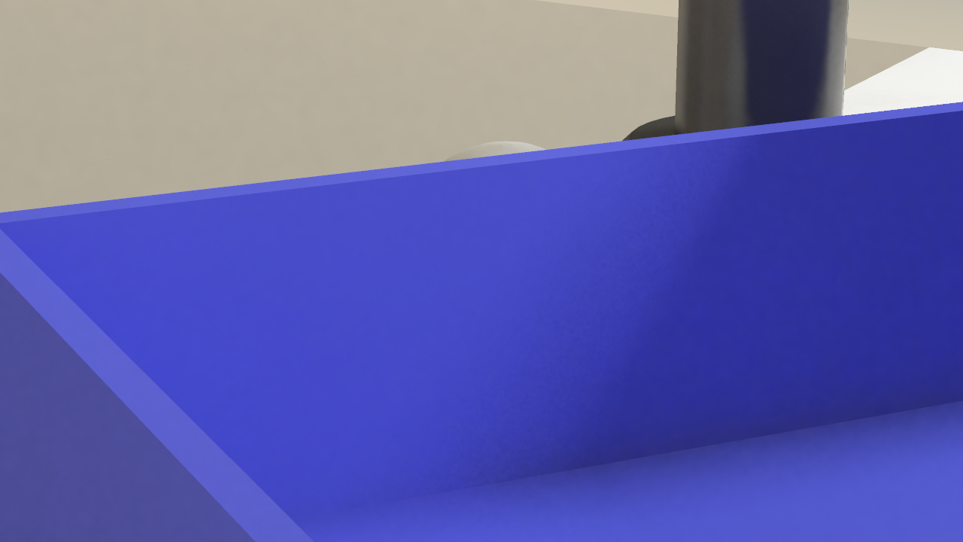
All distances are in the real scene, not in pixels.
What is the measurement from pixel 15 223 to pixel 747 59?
0.257 metres

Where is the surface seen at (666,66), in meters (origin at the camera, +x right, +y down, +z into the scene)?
(0.382, -0.422, 5.051)

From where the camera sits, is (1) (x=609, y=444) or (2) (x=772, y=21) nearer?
(1) (x=609, y=444)

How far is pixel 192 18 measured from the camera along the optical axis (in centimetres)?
548.6

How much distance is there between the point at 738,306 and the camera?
550 millimetres

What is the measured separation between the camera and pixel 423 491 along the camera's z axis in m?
0.527

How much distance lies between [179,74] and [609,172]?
4.484 m

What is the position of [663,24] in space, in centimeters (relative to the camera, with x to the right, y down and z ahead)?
(40.8, -55.1, 545.9)

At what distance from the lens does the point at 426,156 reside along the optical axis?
14.264ft

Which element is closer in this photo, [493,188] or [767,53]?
[493,188]

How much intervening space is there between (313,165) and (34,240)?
150.39 inches

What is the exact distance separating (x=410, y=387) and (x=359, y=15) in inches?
199.03

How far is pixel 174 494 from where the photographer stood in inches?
14.10

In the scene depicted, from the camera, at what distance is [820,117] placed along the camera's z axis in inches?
26.50

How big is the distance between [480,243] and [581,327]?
33 millimetres

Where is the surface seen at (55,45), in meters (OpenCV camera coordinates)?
(-0.908, -0.480, 5.204)

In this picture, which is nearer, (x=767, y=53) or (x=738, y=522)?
(x=738, y=522)

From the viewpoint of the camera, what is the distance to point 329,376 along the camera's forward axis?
20.05 inches

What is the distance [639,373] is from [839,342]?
53mm

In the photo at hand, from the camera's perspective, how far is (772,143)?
541mm

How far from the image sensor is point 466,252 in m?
0.515
